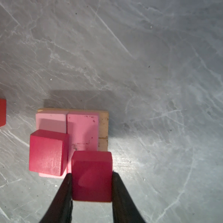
width (the magenta wooden cube at <92, 166>)	2.8 cm
the magenta wooden cube at <92, 166> depth (from camera)	8.8 cm
